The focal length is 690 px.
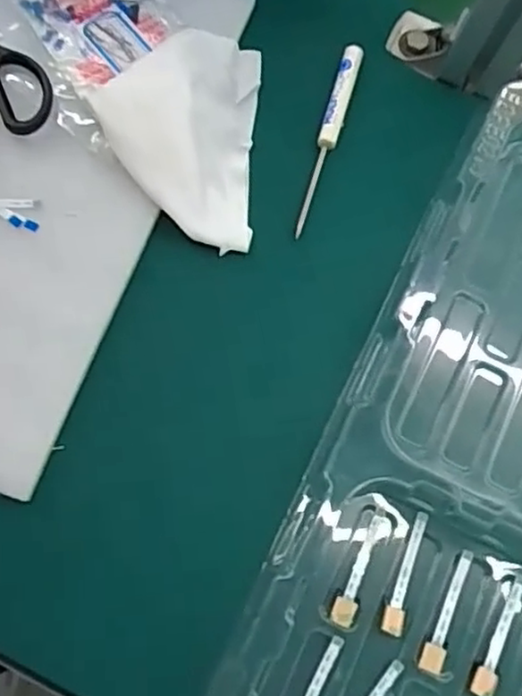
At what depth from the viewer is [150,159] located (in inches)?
14.78

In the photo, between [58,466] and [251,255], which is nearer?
[58,466]

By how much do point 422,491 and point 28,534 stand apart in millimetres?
197

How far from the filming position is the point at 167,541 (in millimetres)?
350

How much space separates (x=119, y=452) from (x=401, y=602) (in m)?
0.160

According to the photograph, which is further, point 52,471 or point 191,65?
point 191,65

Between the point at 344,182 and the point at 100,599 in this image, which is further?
the point at 344,182

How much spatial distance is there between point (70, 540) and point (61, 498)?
0.021 metres

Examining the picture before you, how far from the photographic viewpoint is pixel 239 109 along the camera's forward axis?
0.401 metres

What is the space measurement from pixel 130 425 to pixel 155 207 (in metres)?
0.122

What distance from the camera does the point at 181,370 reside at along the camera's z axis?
36.8 centimetres

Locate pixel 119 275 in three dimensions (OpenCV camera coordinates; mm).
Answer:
(-78, -40, 374)

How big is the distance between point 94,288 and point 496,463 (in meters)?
0.233

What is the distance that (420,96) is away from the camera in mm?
425

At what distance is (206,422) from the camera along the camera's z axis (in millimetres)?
365

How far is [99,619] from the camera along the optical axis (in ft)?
1.110

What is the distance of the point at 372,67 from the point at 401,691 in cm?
35.0

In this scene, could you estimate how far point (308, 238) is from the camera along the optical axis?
393 mm

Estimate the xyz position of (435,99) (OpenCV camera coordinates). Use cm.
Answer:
(10.7, -15.4, 42.4)

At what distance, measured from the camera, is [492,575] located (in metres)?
0.350

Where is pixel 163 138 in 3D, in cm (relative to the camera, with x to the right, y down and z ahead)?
(-5.5, -11.6, 37.5)
